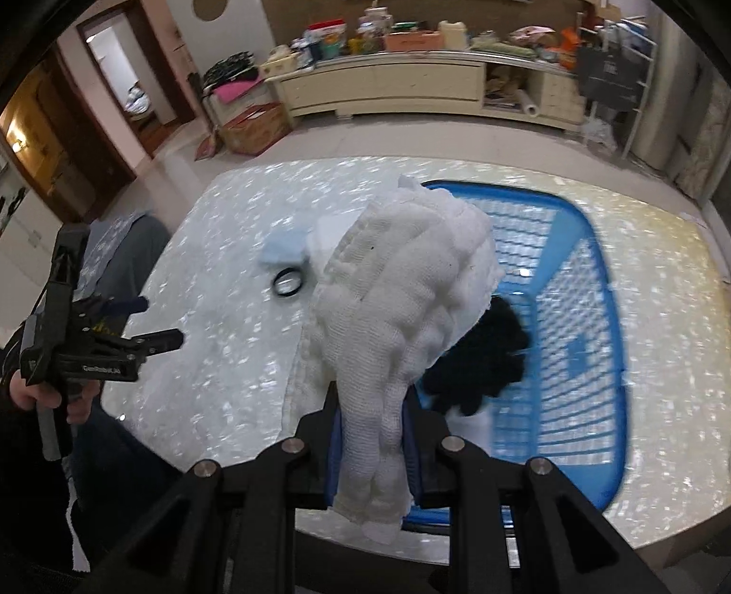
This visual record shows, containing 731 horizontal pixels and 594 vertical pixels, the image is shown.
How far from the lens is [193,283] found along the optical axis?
0.416 m

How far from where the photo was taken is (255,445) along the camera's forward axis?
10.67 inches

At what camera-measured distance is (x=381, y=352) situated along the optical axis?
9.5 centimetres

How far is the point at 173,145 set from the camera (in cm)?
222.5

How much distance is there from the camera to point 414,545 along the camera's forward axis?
19.4cm

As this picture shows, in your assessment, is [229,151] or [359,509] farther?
[229,151]

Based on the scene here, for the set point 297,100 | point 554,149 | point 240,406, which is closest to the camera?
point 240,406

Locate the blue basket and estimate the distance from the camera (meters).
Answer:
(583, 295), 0.190 meters

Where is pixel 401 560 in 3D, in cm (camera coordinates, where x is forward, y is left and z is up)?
(18.8, -3.3, -24.6)

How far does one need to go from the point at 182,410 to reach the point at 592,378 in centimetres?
44.5

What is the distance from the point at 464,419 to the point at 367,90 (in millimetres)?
1644

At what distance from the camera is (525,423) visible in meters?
0.231

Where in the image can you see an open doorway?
(122,91)

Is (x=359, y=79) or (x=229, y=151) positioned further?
(x=229, y=151)

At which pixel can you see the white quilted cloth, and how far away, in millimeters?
[403, 295], 98 millimeters

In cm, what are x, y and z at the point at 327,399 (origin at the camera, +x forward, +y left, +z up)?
(9.7, 1.3, -3.6)

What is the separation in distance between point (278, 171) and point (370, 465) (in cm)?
56.9

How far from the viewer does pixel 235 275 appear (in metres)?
0.404

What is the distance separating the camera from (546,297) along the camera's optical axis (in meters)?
0.265

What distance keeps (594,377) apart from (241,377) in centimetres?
35.7
